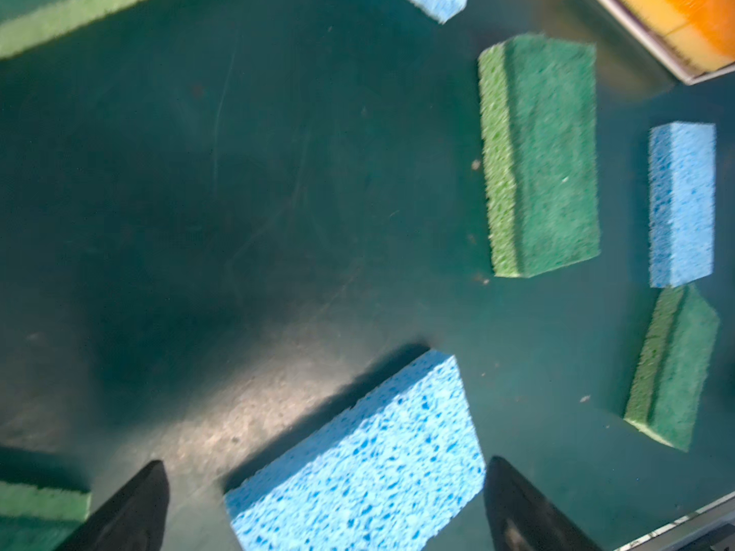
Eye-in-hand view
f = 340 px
The scene depth at the green sponge at (537, 80) is 7 inches.
Moving straight along its axis, the tool tip reaches the level of the blue sponge at (680, 141) after 8 inches.
To bring the jaws onto the blue sponge at (680, 141) vertically in the wrist view, the gripper should travel 2 inches up.
Centering the tool tip on the green sponge at (537, 80) calls for a sideways translation of 4 inches right.
